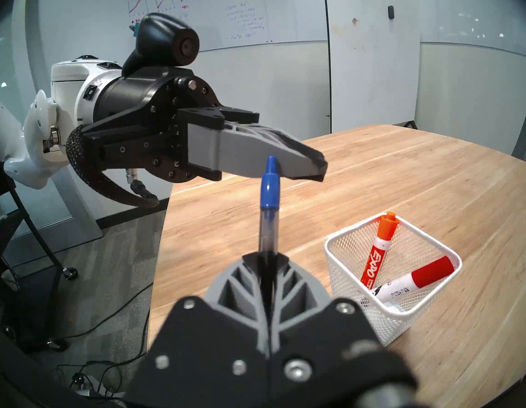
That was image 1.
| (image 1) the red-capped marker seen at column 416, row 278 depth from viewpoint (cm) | 18.7 |
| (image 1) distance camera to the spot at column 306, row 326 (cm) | 6.4 |
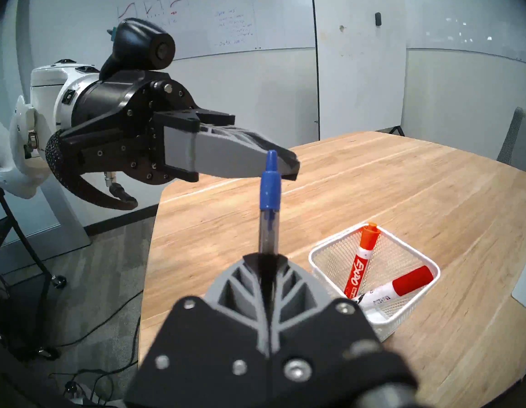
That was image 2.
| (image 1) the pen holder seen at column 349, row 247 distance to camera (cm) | 23.0 |
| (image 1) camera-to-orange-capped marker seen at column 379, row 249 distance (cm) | 22.8 |
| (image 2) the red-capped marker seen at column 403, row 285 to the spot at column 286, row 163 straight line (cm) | 17.0 |
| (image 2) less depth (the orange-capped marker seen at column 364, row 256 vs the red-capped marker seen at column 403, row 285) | red-capped marker |
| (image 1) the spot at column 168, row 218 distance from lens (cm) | 49.8 |
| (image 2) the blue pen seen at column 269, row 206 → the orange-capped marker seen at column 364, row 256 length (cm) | 17.7 |
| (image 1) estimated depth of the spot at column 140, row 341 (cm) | 97.4 |
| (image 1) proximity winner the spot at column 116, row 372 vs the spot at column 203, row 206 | spot at column 203, row 206 |
